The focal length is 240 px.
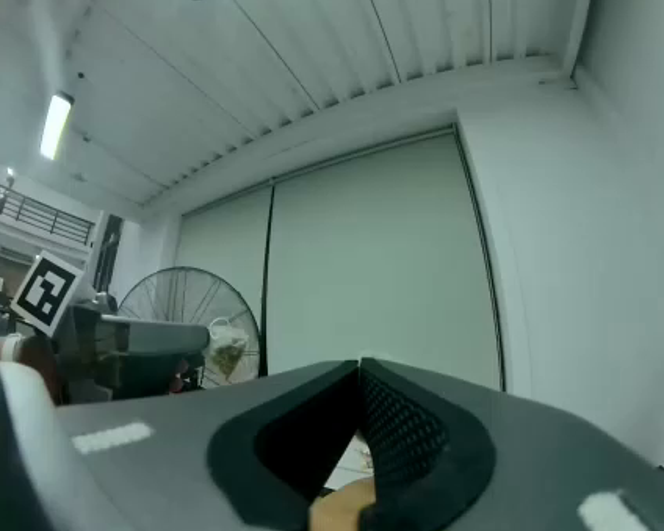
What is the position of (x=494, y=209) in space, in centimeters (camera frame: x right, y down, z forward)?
(89.8, -30.2, 110.9)

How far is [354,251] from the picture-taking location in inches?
66.47

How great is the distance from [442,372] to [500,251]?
761 mm

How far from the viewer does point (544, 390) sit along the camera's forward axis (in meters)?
0.817

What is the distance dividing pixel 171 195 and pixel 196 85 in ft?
6.134

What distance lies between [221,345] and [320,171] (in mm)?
2027

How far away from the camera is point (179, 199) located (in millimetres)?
2796

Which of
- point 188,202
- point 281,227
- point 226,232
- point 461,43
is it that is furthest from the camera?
point 188,202

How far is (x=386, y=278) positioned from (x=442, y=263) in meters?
0.376

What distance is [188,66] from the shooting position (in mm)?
1309

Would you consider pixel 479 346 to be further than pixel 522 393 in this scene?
Yes

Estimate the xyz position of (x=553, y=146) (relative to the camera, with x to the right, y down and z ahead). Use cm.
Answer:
(134.1, -70.4, 96.5)

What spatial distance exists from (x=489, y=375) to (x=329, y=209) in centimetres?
160.6

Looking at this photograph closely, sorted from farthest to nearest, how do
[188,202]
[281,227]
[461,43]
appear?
1. [188,202]
2. [281,227]
3. [461,43]

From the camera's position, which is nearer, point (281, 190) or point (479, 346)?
point (479, 346)

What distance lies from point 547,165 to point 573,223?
15.24 inches

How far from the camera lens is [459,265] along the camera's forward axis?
1320 mm

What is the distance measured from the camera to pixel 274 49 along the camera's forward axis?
125.1 cm

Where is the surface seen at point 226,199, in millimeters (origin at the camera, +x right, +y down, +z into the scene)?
(-1269, -759, 2653)

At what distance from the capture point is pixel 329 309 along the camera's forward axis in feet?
5.512

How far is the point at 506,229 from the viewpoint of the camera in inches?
41.65

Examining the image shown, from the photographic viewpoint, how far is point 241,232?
92.71 inches

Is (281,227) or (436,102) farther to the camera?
(281,227)
